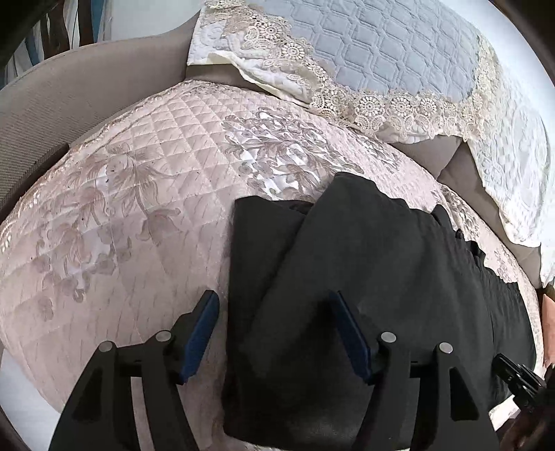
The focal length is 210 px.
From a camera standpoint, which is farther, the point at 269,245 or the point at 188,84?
the point at 188,84

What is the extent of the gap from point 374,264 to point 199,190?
0.145 meters

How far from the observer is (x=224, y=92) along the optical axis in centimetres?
31.8

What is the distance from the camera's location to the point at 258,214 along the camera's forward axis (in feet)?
0.481

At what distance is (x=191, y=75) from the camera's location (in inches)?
13.74

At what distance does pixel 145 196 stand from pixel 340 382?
7.15 inches

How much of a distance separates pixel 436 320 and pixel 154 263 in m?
0.204

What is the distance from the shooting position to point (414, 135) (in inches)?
13.73

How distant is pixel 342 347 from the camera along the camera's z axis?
0.100 metres

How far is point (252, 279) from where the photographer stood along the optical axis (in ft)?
0.388

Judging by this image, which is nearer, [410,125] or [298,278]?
[298,278]

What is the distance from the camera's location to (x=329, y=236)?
0.144m

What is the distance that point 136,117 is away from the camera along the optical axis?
20.6 centimetres

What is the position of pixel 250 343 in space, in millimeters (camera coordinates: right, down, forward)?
(-12, 52, 95)

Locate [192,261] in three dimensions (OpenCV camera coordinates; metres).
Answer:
(-0.052, 0.014, 0.128)

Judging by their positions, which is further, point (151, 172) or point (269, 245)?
point (151, 172)

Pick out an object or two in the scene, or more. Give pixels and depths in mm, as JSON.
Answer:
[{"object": "pink quilt", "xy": [139, 208], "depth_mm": 136}]

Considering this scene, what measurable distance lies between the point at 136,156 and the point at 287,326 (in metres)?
0.198
